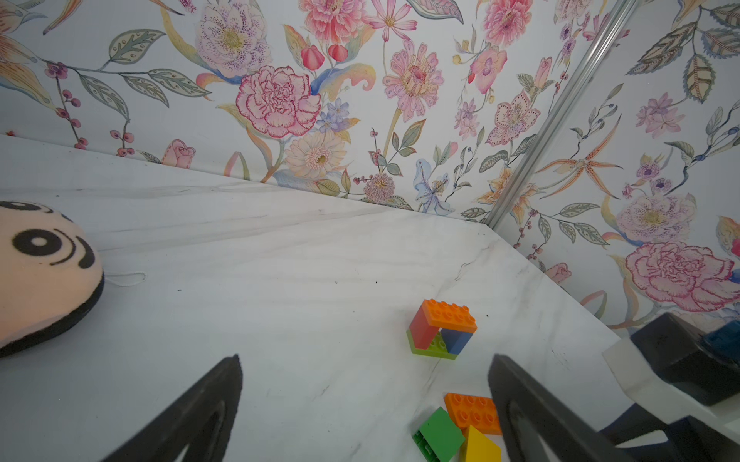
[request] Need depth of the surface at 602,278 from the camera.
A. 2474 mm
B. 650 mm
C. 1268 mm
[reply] B
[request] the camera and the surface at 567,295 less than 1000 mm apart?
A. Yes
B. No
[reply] A
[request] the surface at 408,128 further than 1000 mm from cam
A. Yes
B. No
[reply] B
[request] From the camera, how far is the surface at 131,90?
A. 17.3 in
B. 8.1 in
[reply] A
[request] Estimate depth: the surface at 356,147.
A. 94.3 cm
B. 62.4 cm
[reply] B
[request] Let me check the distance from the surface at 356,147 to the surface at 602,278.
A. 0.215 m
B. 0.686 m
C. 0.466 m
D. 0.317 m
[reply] B
